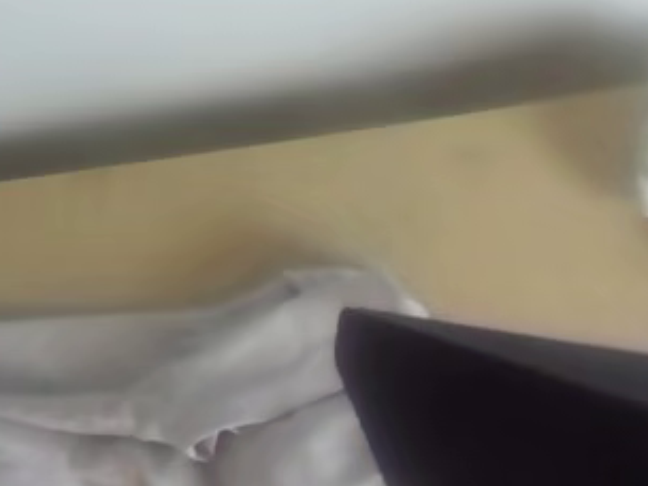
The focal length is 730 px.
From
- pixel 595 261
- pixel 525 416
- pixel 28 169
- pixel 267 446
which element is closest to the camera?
pixel 525 416

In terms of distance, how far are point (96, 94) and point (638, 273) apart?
1.700 ft

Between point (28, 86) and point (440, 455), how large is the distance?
67.8 centimetres

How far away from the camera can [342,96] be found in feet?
2.297

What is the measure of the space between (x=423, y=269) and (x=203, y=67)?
30.3 centimetres

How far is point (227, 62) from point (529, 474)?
0.624 m

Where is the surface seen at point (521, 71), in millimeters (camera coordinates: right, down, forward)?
(196, -156, 680)

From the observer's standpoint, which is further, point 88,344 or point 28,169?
point 28,169

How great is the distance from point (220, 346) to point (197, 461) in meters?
0.078

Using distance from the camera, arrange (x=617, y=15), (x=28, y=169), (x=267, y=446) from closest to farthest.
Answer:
(x=267, y=446), (x=617, y=15), (x=28, y=169)

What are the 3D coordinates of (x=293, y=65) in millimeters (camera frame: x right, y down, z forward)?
(-26, -162, 662)

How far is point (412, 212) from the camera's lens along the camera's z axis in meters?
0.515

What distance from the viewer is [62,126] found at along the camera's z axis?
2.372 feet

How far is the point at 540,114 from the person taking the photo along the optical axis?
20.98 inches

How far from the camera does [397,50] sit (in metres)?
0.651

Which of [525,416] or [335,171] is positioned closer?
[525,416]

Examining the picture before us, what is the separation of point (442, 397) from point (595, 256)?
16.42 inches

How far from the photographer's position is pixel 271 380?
1.410 feet

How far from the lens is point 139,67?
65.4 centimetres

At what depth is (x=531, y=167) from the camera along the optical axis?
51.2 centimetres

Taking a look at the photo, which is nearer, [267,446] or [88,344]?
[267,446]

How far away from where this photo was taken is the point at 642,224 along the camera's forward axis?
47.2 cm

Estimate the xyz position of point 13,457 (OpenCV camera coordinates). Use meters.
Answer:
(-0.203, 0.153, 0.457)
